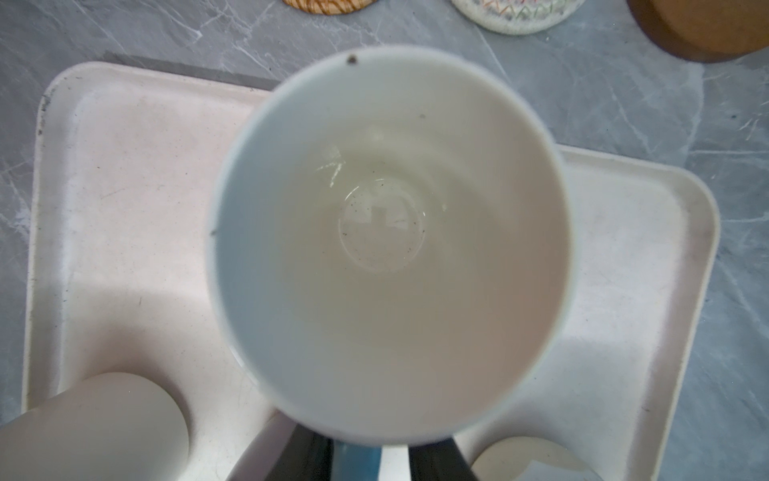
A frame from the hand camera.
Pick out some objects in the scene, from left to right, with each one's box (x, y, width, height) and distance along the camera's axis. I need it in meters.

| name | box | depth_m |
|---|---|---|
| white round object | [0, 373, 189, 108] | 0.136 |
| white tray | [23, 63, 696, 418] | 0.160 |
| white round object | [472, 437, 130, 44] | 0.150 |

